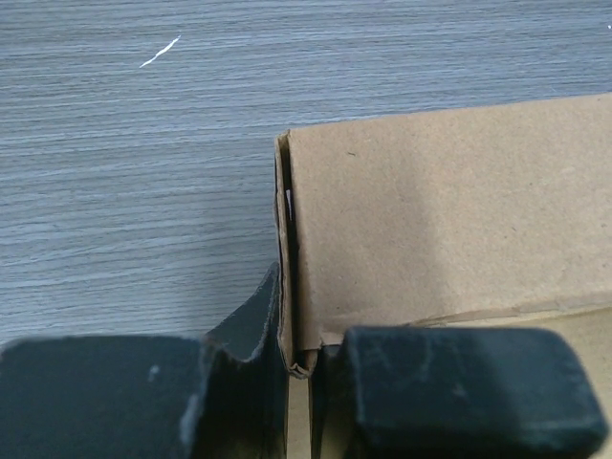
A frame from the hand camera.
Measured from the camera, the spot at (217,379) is 1.4 inches away.
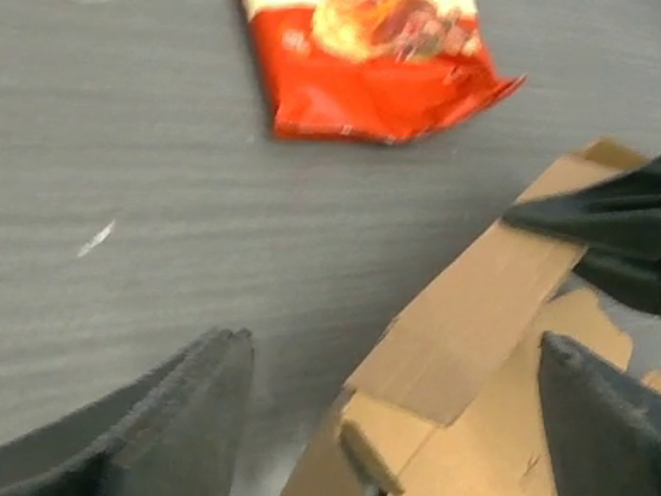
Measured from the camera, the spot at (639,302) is 11.8 inches away.
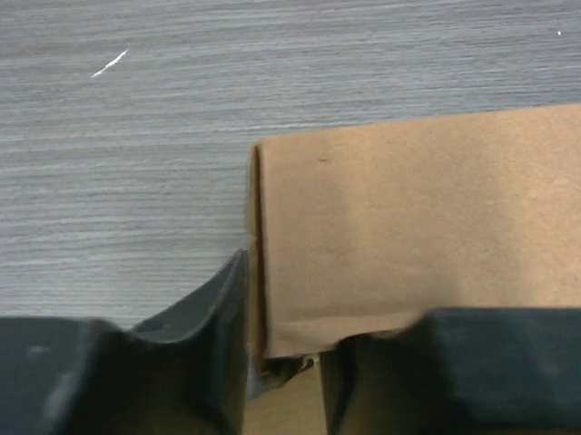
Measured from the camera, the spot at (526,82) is 6.7 inches away.
